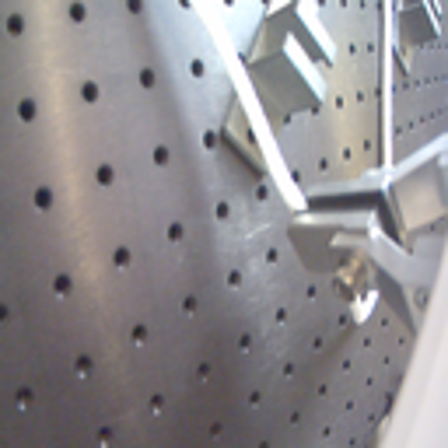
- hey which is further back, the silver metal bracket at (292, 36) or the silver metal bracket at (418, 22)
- the silver metal bracket at (418, 22)
